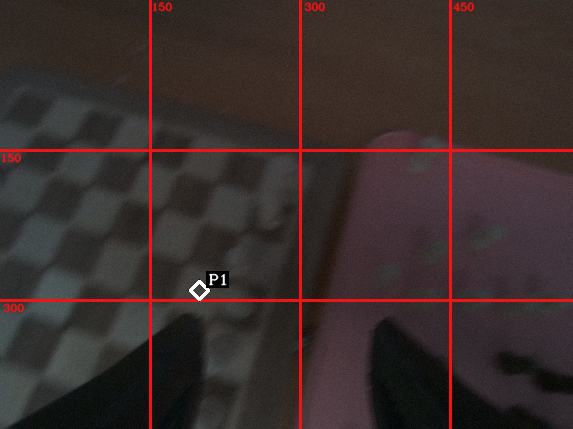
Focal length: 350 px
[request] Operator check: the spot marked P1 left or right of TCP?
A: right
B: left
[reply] B
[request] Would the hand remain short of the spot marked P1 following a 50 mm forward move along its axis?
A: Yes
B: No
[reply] A
